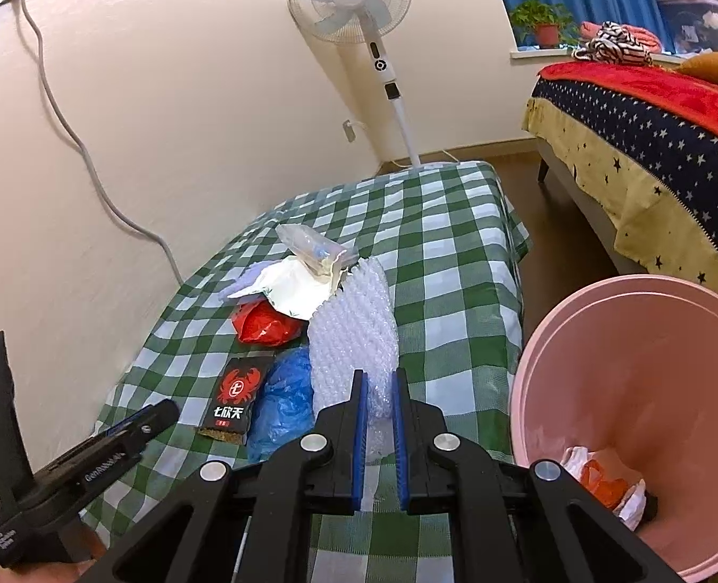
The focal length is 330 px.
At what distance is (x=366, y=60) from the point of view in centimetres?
121.4

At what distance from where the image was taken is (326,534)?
148 millimetres

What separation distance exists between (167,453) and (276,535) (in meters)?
0.270

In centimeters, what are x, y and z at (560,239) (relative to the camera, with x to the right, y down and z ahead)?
(58.2, -15.5, 81.2)

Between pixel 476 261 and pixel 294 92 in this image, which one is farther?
pixel 294 92

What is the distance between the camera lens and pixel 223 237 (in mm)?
591

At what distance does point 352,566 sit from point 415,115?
155.7cm

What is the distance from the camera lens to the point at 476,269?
27.2 cm

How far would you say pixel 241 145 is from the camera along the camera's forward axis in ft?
2.131

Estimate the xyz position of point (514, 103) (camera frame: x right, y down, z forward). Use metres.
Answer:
(0.685, -0.861, 1.182)

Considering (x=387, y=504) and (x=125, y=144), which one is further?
(x=125, y=144)

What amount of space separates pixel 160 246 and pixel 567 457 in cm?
68.5

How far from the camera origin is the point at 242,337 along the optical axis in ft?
0.944

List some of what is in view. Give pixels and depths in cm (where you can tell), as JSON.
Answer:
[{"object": "bed", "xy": [698, 128]}, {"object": "cream wall", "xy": [176, 111], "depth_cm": 47.5}, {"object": "white pedestal fan", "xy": [351, 3]}]

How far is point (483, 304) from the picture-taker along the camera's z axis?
23.6 centimetres

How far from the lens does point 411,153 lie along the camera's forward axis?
127.9cm

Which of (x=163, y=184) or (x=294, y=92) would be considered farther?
(x=294, y=92)

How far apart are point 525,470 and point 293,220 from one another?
550mm
